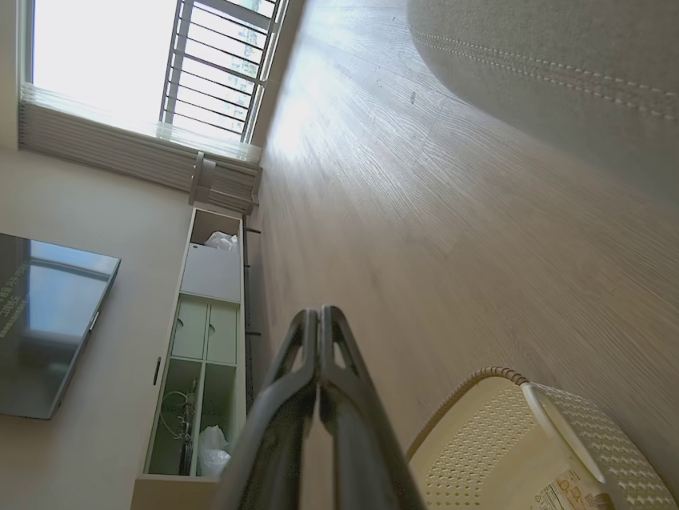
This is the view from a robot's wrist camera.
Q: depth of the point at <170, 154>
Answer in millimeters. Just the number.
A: 3204
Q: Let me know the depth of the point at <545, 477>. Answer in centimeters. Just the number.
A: 52.1
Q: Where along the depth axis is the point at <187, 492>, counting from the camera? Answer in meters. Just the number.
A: 1.191
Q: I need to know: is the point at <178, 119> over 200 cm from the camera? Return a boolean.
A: True
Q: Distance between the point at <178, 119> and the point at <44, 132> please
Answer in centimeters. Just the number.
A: 104.4
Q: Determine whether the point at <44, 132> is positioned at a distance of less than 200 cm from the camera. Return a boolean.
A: False
